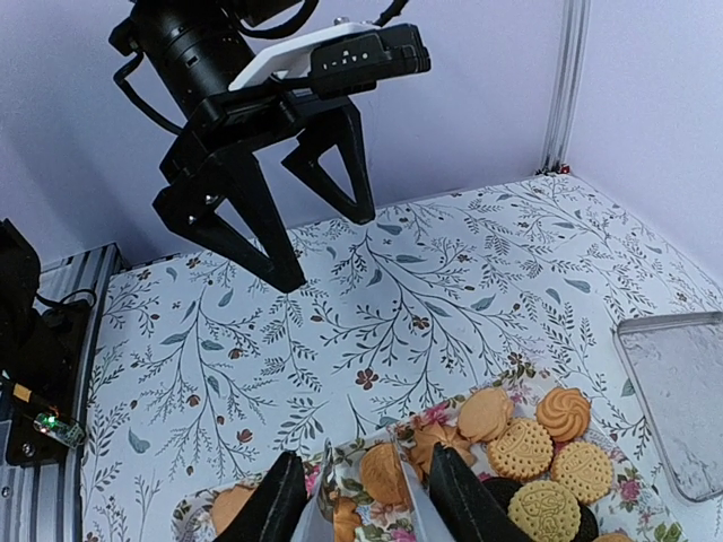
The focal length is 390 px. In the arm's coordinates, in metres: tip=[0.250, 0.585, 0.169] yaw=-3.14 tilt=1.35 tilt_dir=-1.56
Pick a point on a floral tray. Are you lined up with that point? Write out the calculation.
Floral tray: pixel (634, 510)
Where the gripper would land if lowered straight down: below the picture
Offset right in the picture: about 0.180 m
Offset up in the picture: about -0.002 m
Picture right, in the arm's axes = (cos(yaw), sin(yaw)) = (cos(-3.14), sin(-3.14)) = (-1.000, -0.002)
Picture up, in the arm's axes = (-sin(yaw), cos(yaw)) = (0.002, -1.000)
Move = offset right * picture right + offset up * picture up = 0.180 * (-1.000, -0.002) + (-0.002) * (0.002, -1.000) = (-0.180, 0.002) m
Target = tip + move = (0.250, 0.585) + (-0.180, 0.002) = (0.070, 0.587) m
Length of the move = sqrt((-0.180)^2 + 0.002^2) = 0.180 m
Lined up (within 0.02 m)? 0.180 >= 0.02, so no
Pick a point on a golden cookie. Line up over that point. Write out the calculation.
Golden cookie: pixel (581, 468)
Where the gripper would land if lowered straight down: below the picture
Offset right in the picture: about 0.139 m
Offset up in the picture: about 0.038 m
Picture right, in the arm's axes = (cos(yaw), sin(yaw)) = (cos(-3.14), sin(-3.14)) = (-1.000, -0.002)
Picture up, in the arm's axes = (-sin(yaw), cos(yaw)) = (0.002, -1.000)
Move = offset right * picture right + offset up * picture up = 0.139 * (-1.000, -0.002) + 0.038 * (0.002, -1.000) = (-0.139, -0.038) m
Target = tip + move = (0.250, 0.585) + (-0.139, -0.038) = (0.111, 0.547) m
Length of the move = sqrt((-0.139)^2 + (-0.038)^2) = 0.144 m
Lined up already (within 0.02 m)? 0.144 >= 0.02, so no
